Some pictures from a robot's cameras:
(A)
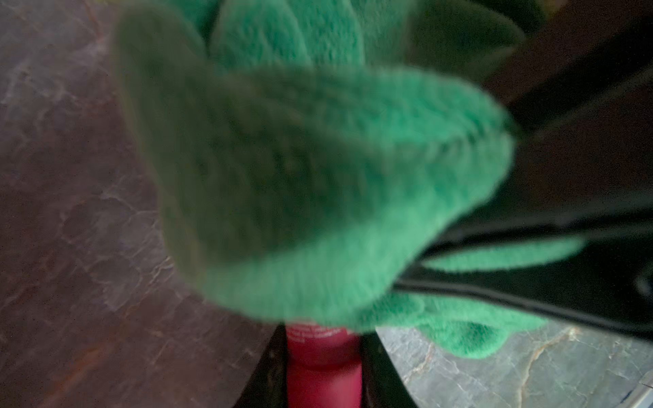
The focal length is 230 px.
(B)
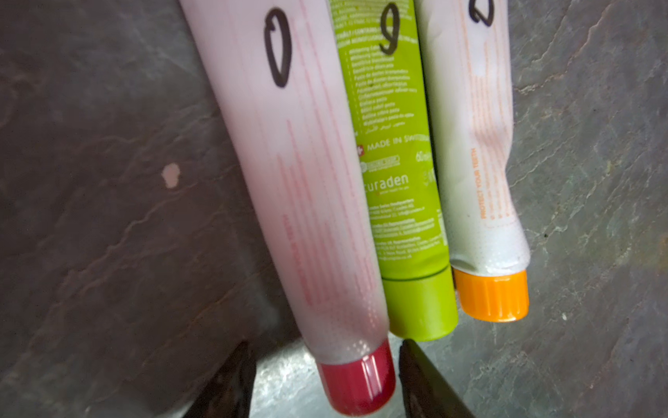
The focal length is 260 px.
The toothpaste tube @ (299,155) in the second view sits 8.0 cm from the camera.
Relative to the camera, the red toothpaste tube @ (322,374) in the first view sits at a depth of 7.3 cm.
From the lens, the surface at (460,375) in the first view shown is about 11.6 cm away.
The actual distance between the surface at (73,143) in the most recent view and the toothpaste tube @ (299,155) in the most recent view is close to 6.7 cm.
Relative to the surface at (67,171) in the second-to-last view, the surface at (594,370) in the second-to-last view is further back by 4.8 cm.
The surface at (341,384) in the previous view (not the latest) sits 7.3 cm from the camera.
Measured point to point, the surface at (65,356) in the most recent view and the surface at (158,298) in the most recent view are 2.8 cm apart.
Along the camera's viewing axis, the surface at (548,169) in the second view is 15.8 cm out.
